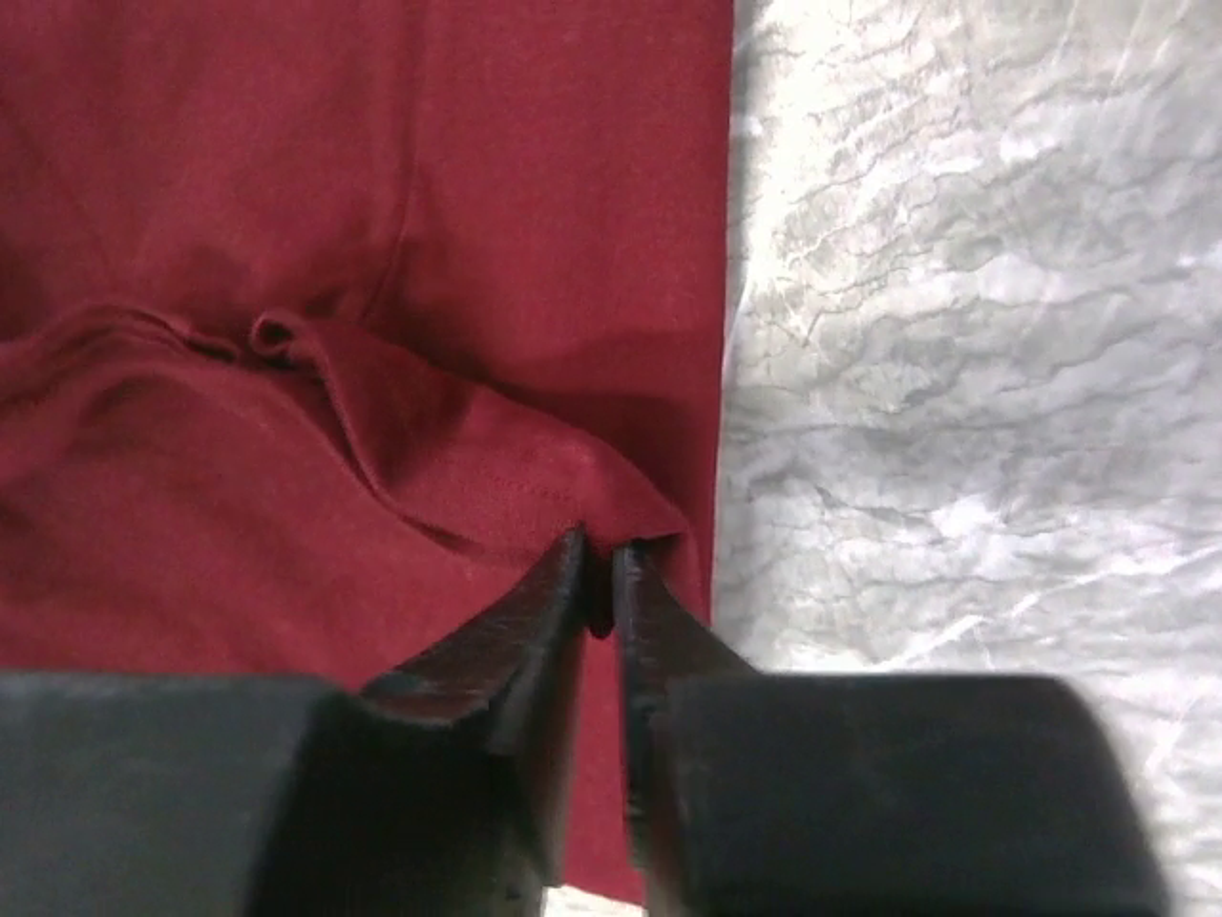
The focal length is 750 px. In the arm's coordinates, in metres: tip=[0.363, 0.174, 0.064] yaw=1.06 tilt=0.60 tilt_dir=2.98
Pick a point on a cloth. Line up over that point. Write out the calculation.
Cloth: at (363, 297)
Going straight down, the gripper lands at: (626, 506)
Gap right in the image ≈ -0.071 m
Gap up in the image ≈ 0.044 m
Image right, in the arm's axes = (cos(yaw), sin(yaw)) = (cos(1.06), sin(1.06)) = (0.489, 0.872)
Image up, in the arm's axes = (-sin(yaw), cos(yaw)) = (-0.872, 0.489)
Move = gap right × image right + gap up × image up = -0.071 × (0.489, 0.872) + 0.044 × (-0.872, 0.489) = (-0.073, -0.040) m
Target = tip + move = (0.363, 0.174) + (-0.073, -0.040) = (0.290, 0.134) m
Length of the move = √((-0.073)² + (-0.040)²) = 0.083 m
Lined up before moving (within 0.02 m)? 0.083 ≥ 0.02, so no
